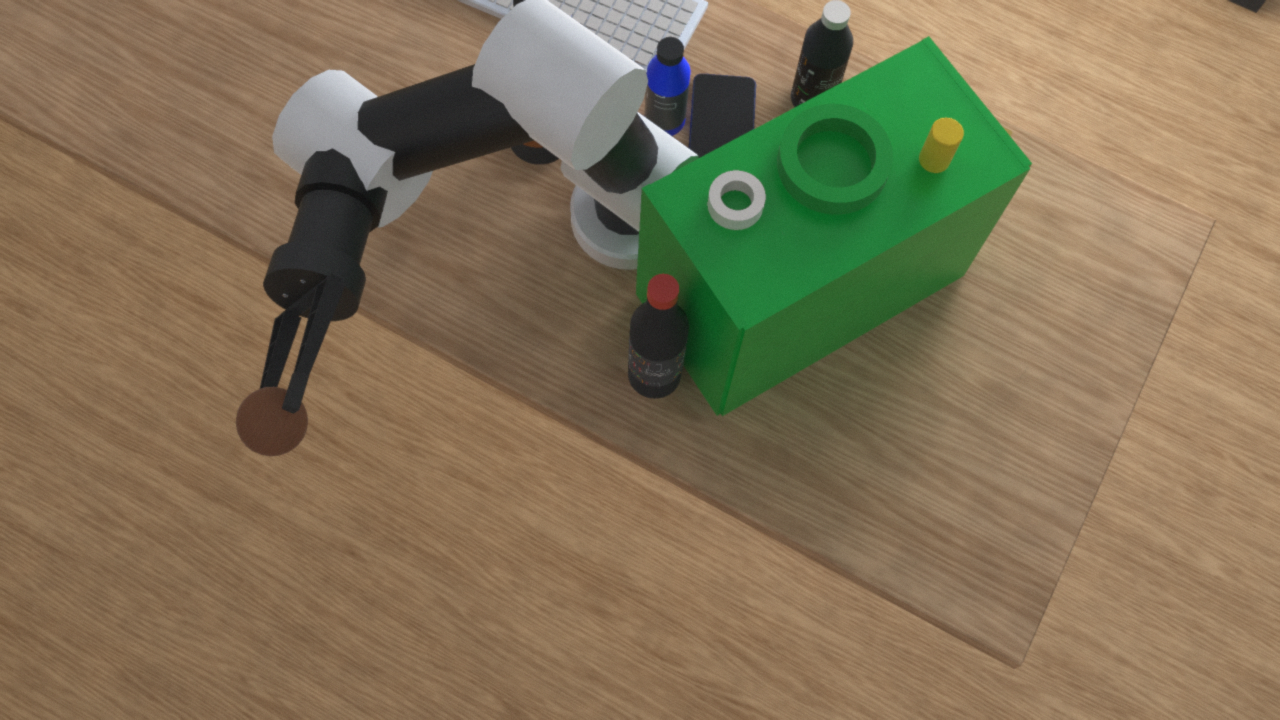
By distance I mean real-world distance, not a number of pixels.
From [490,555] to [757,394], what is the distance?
809 millimetres

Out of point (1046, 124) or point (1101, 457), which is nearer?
point (1101, 457)

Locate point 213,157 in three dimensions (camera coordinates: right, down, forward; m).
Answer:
(-0.504, -0.239, 1.512)

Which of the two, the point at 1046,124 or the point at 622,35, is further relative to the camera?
the point at 1046,124

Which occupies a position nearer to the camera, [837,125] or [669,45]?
[837,125]

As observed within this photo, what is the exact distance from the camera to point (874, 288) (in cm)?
130.8

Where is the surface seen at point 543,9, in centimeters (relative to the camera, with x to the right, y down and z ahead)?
(-8.1, -29.3, 106.9)

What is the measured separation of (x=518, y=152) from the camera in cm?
151.0

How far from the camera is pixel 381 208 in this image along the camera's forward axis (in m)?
1.154

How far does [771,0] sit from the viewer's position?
2483 mm

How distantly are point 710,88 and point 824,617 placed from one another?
92.0 cm

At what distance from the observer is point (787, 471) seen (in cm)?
139.1

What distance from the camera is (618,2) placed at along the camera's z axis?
1586mm

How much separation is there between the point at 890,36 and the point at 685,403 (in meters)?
1.313

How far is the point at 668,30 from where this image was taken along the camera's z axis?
157.3 centimetres

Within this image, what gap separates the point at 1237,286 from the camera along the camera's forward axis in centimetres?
228.6

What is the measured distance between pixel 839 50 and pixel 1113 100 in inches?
47.28
